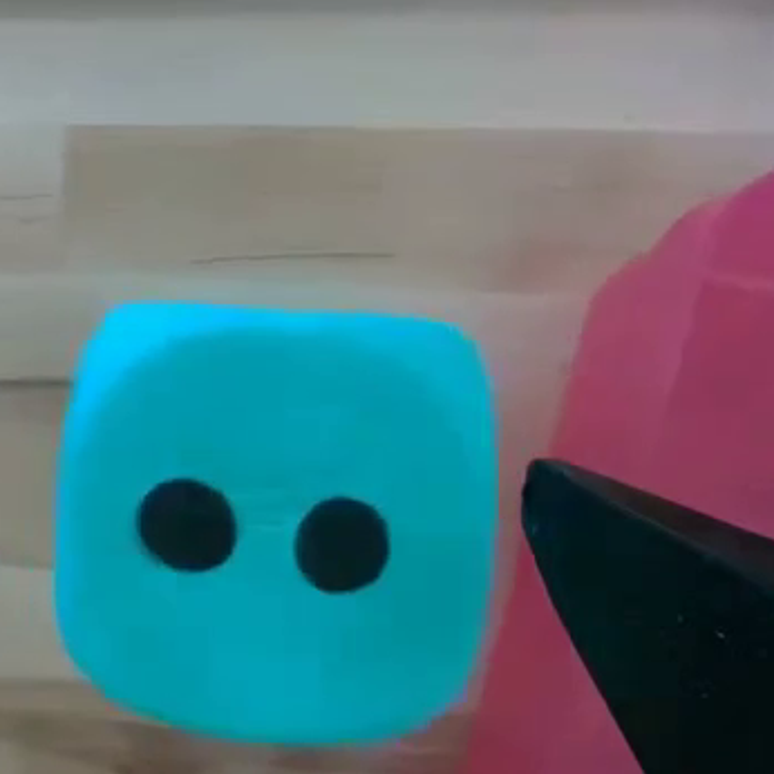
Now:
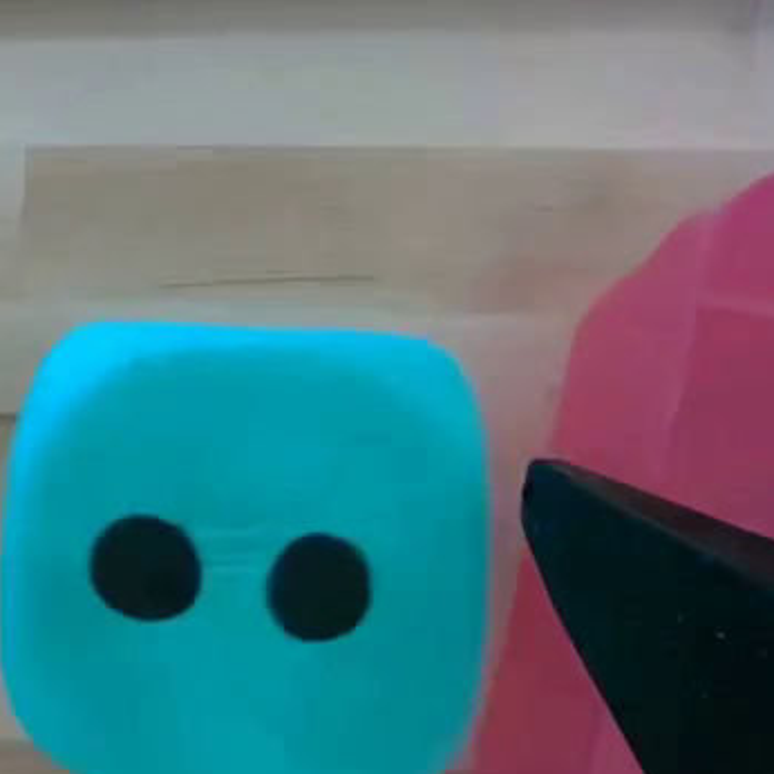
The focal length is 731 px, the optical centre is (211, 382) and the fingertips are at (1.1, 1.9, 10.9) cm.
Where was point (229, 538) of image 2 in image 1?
[261, 500]
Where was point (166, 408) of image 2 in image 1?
[205, 382]
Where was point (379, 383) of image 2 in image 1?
[396, 363]
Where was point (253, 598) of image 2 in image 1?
[283, 553]
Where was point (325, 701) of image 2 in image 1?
[345, 646]
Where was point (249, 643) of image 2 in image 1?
[278, 594]
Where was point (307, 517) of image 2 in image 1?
[331, 483]
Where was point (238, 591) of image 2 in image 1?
[269, 547]
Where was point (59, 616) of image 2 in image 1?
[109, 567]
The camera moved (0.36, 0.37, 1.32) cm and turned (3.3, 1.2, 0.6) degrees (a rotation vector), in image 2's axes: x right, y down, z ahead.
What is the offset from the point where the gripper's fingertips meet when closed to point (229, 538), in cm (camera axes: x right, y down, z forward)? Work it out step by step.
In image 1: (261, 500)
Lens distortion: small
With the camera's turn undone = (261, 500) rotated by (-3.3, -1.2, -0.6) degrees = (248, 543)
Shift in x = 248 - 229 = 19 px
Pixels from centre = 248 - 211 = 37 px
Depth = (focal length * move right - pixels from centre * move ahead) / shift = (731 * 0.36 - 37 * 1.32) / 19 = (263.16 - 48.84) / 19 = 214.32 / 19 = 11.3 cm
Right of the camera = (x - centre x) * depth / focal length = (229 - 211) * 11.3 / 731 = 0.3 cm
Down from the camera = (y - centre y) * depth / focal length = (538 - 382) * 11.3 / 731 = 2.4 cm
From the fingertips = (right, down, depth) - fingertips = (0.3, 2.4, 11.3) - (1.1, 1.9, 10.9) = (-0.8, 0.5, 0.4) cm
Between the fingers? yes
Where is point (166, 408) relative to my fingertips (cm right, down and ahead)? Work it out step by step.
In image 1: (205, 382)
Lens distortion: small
With the camera's turn undone = (205, 382) rotated by (-3.3, -1.2, -0.6) degrees = (190, 424)
Shift in x = 190 - 166 = 24 px
Pixels from centre = 190 - 211 = -21 px
Depth = (focal length * move right - pixels from centre * move ahead) / shift = (731 * 0.36 - (-21) * 1.32) / 24 = (263.16 - (-27.72)) / 24 = 290.88 / 24 = 12.1 cm
Right of the camera = (x - centre x) * depth / focal length = (166 - 211) * 12.1 / 731 = -0.7 cm
Down from the camera = (y - centre y) * depth / focal length = (408 - 382) * 12.1 / 731 = 0.4 cm
From the fingertips = (right, down, depth) - fingertips = (-0.7, 0.4, 12.1) - (1.1, 1.9, 10.9) = (-1.8, -1.5, 1.2) cm
Between the fingers? no
